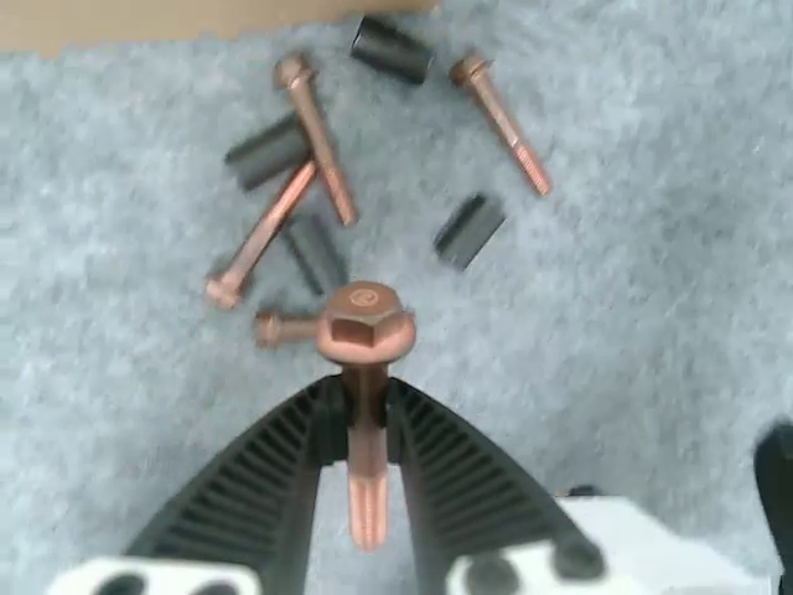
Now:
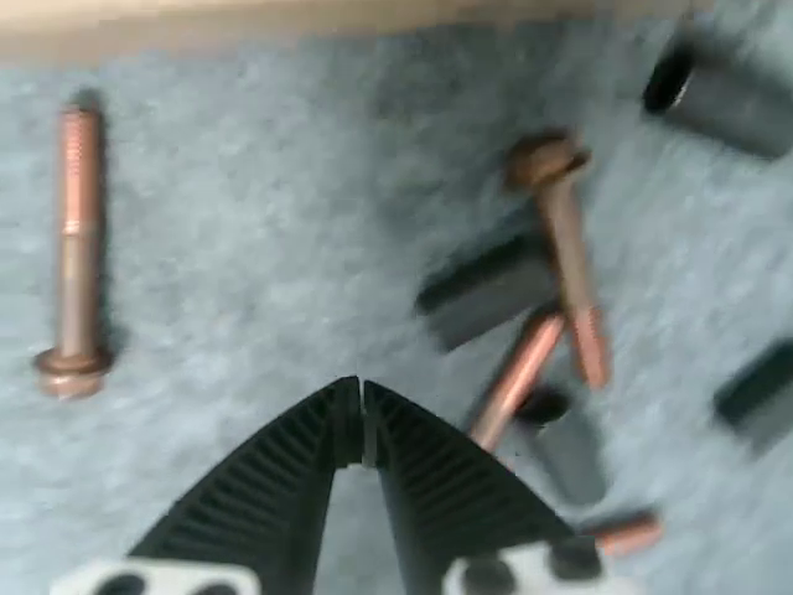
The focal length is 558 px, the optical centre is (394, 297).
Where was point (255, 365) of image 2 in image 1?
[113, 214]
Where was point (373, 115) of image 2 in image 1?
[192, 53]
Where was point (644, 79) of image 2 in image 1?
[351, 39]
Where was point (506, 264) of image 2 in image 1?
[277, 131]
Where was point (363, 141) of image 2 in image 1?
[188, 64]
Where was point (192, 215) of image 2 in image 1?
[74, 106]
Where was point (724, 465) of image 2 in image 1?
[449, 296]
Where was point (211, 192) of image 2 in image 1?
[88, 92]
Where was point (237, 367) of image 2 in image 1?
[99, 216]
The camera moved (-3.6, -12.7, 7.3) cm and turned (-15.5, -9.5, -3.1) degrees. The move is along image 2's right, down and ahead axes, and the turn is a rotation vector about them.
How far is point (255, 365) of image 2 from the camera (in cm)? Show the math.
Same point in image 1: (113, 214)
Lens distortion: small
Corrected for the turn = (113, 214) rotated by (15.5, 9.5, 3.1) degrees = (213, 47)
Shift in y = 47 - 365 = -318 px
Pixels from centre = 47 - 297 = -250 px
Depth = (focal length * move down - pixels from centre * move ahead) / shift = (558 * (-12.7) - (-250) * 7.3) / (-318) = (-7086.6 - (-1825)) / (-318) = -5261.6 / (-318) = 16.5 cm
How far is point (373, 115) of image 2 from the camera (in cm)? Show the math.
Same point in image 1: (192, 53)
Lens distortion: small
Corrected for the turn = (192, 53) rotated by (15.5, 9.5, 3.1) degrees = (285, -149)
Shift in y = -149 - 115 = -264 px
Pixels from centre = -149 - 297 = -446 px
Depth = (focal length * move down - pixels from centre * move ahead) / shift = (558 * (-12.7) - (-446) * 7.3) / (-264) = (-7086.6 - (-3255.8)) / (-264) = -3830.8 / (-264) = 14.5 cm
